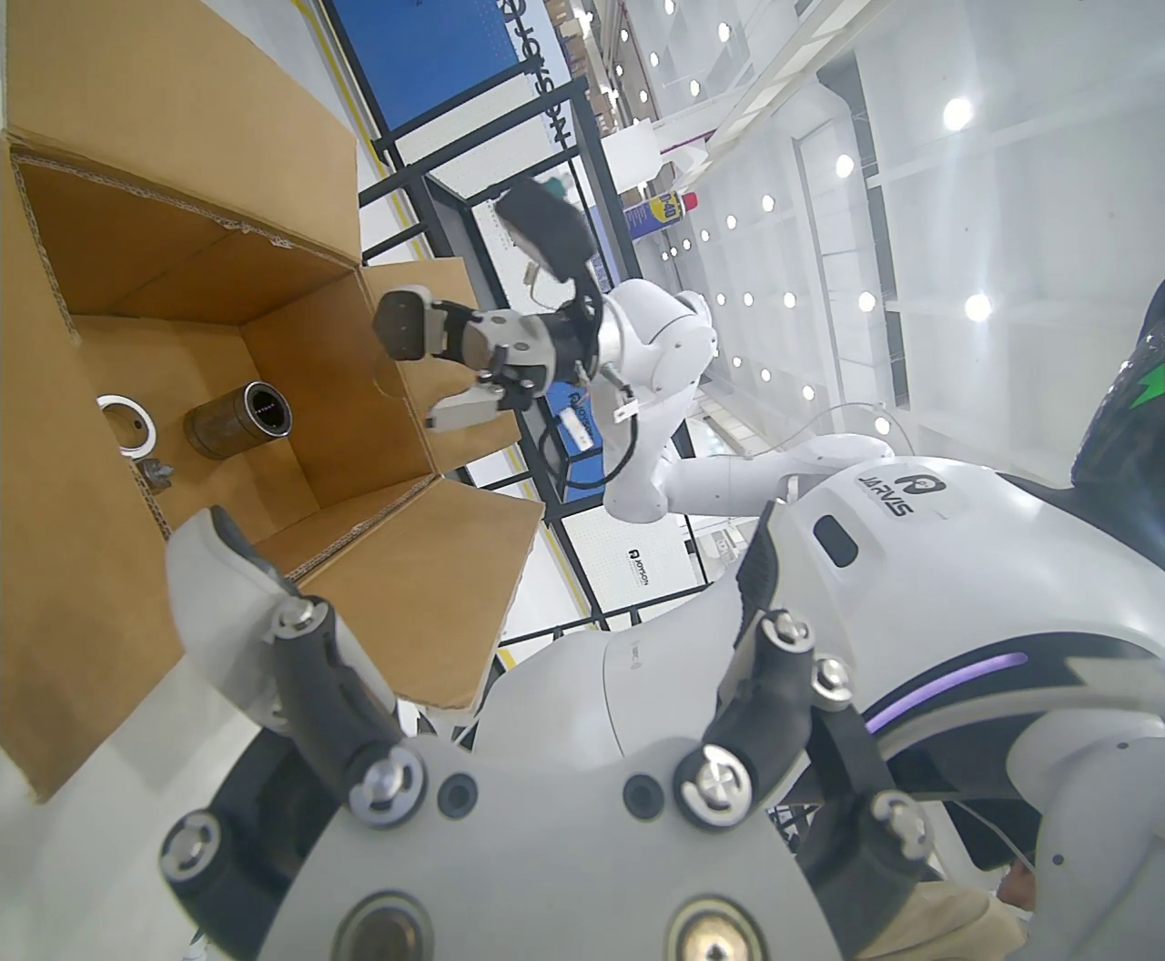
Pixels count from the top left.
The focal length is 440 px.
I'd like the distance from the camera to the metal cylinder located at x=252, y=415.
356 mm.
What depth does the camera see the box located at x=184, y=228 at?
Approximately 267 mm.
Tell me the width of the metal cylinder located at x=252, y=415 in the real world.
Looks like 48 mm.
The metal cylinder located at x=252, y=415 is how far from the box located at x=184, y=228?
Roughly 142 mm in a straight line.
